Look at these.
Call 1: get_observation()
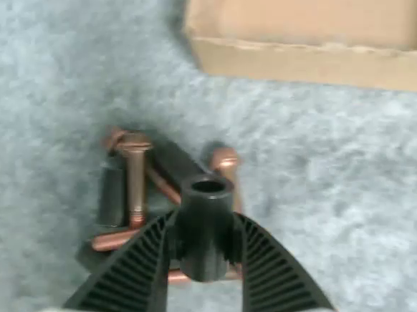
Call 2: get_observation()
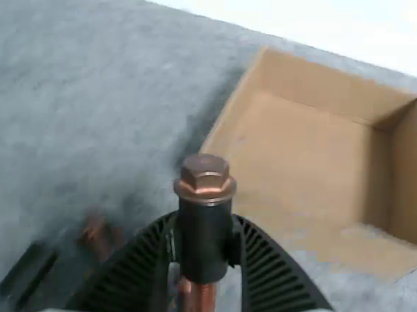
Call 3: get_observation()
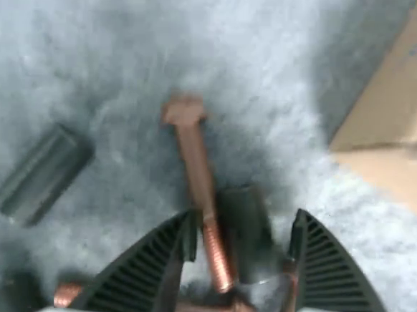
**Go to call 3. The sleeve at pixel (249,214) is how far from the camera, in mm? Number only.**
121

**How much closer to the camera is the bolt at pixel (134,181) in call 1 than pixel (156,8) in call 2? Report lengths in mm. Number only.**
252

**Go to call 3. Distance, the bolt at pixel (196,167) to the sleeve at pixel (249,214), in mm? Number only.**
28

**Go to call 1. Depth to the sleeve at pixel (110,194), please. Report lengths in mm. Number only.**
198

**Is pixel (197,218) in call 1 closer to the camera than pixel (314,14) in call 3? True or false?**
true

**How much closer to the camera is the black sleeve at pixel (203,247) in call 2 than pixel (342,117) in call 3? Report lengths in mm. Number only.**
29

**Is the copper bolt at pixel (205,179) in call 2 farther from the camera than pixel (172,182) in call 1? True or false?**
false

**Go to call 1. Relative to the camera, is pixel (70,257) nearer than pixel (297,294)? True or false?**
false

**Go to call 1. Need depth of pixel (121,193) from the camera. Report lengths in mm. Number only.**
198

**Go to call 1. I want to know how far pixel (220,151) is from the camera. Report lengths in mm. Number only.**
190

